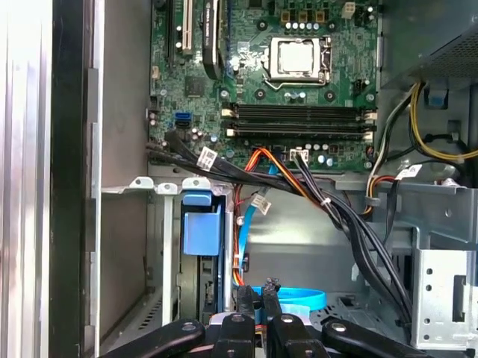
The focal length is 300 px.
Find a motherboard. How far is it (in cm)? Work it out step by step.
Pixel: (274, 74)
Edge pixels: (151, 80), (375, 86)
Apparent span = sqrt((375 - 151)^2 + (86 - 80)^2) = 224 px
Physical span ≈ 24.2 cm
Distance = focal length * physical span / apparent span = 300 * 24.2 / 224 = 32.4 cm
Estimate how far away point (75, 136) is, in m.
0.166
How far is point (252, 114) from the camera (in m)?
0.310
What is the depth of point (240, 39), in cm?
31.9
